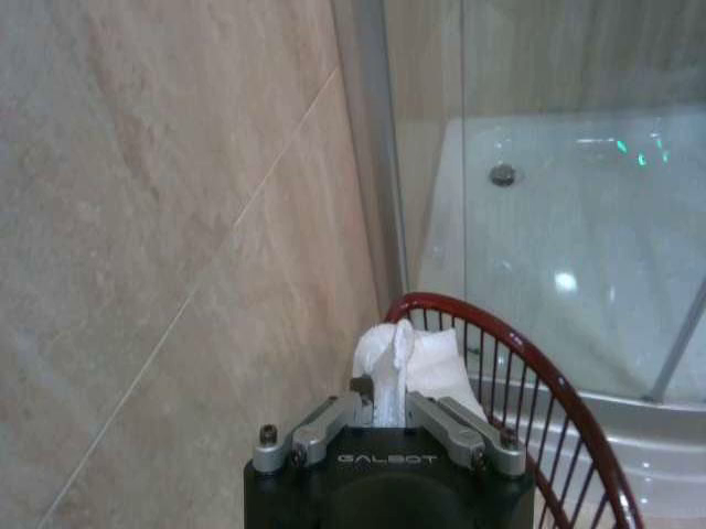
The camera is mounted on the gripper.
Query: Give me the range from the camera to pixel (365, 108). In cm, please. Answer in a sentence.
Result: The camera is separated from pixel (365, 108) by 33.9 cm.
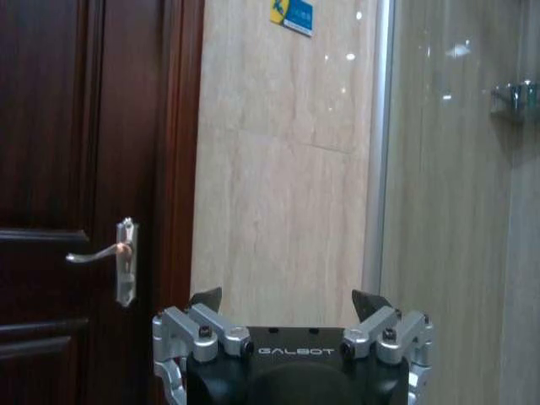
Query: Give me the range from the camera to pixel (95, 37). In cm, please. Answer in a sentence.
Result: The camera is separated from pixel (95, 37) by 55.2 cm.
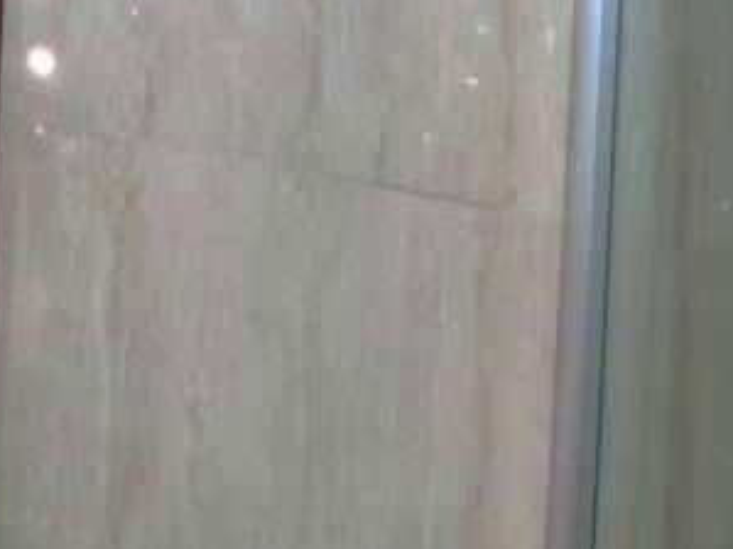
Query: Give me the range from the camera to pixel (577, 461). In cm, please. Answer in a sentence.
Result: The camera is separated from pixel (577, 461) by 71.4 cm.
